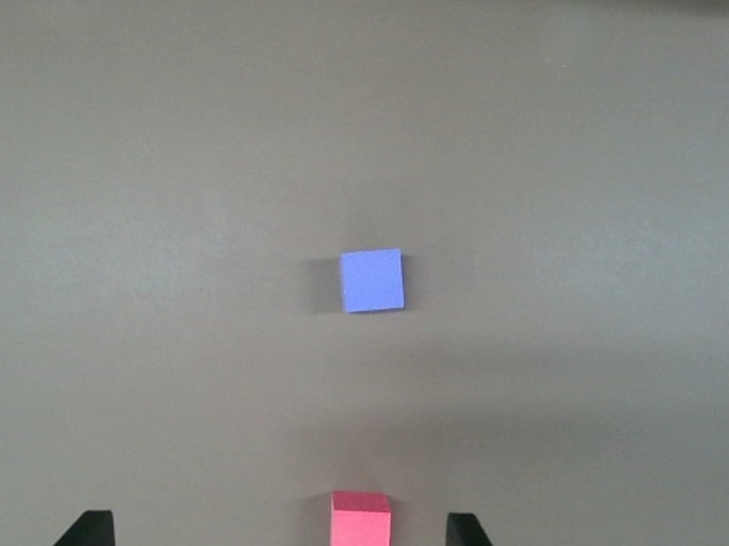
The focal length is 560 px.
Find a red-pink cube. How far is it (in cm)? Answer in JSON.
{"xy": [360, 514], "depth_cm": 59.7}
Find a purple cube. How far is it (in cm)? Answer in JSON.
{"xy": [373, 283], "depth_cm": 57.9}
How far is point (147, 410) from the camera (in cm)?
64.6
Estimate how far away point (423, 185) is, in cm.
62.9
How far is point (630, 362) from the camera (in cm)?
64.4
